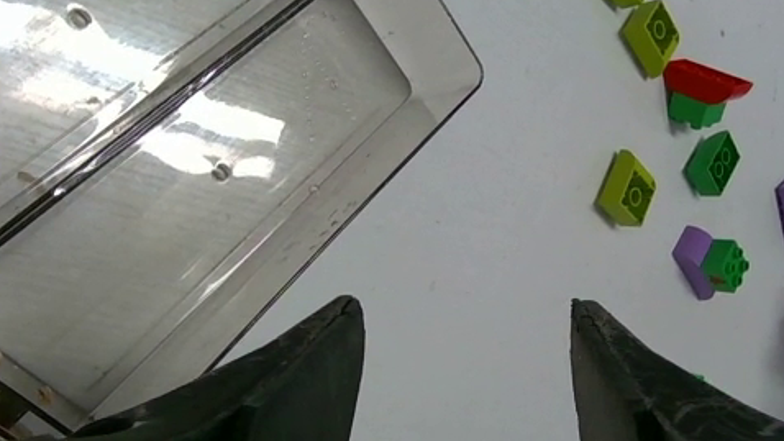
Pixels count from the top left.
Operator: Which direction and how far sideways to align the fingertips with the red lego brick at pixel 688,77? A rough figure will do. Tell me briefly.
Robot: 0.16 m to the right, roughly.
Operator: Which side of the fingers is the green brick at pixel 629,186 on, and how far over? A rough figure will do. Tell me briefly.
Robot: My estimate is 0.11 m to the right.
Operator: What is the remaining forward travel for the fingers to reach the red lego brick at pixel 688,77? A rough figure will do. Tell me briefly.
Robot: 0.34 m.
Operator: Compute the distance along the gripper's forward axis from the finger tips to the green brick at pixel 629,186. A rough figure will do. Tell me briefly.
Robot: 0.25 m more.
